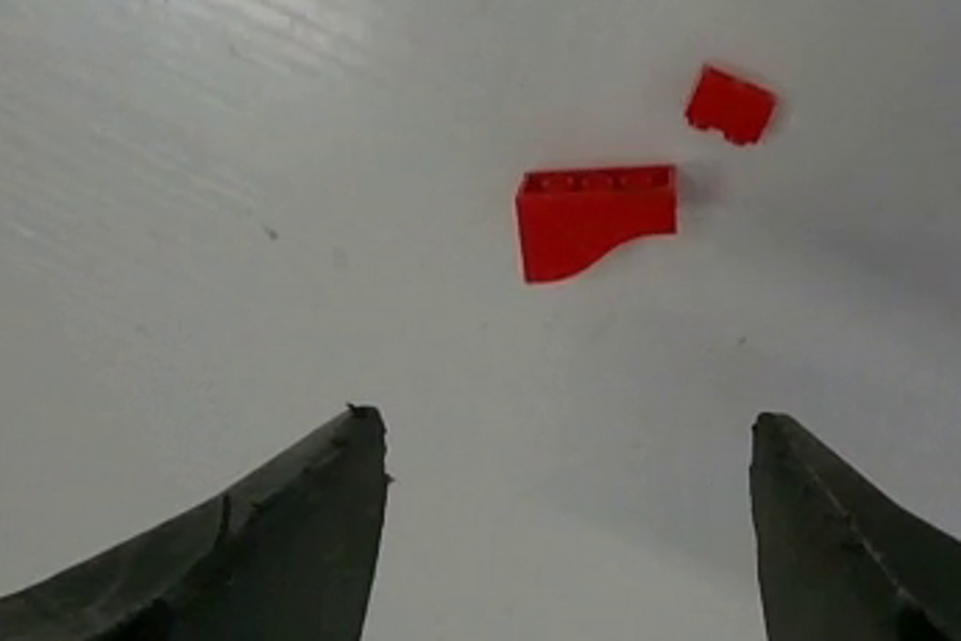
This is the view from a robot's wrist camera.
gripper pushed 20 cm where it points... still short of the small red plastic lego brick located at (575, 215)? Answer in JSON. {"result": false}
Is my end effector aligned on the small red plastic lego brick located at (575, 215) inside 5 cm? Answer in JSON. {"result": true}
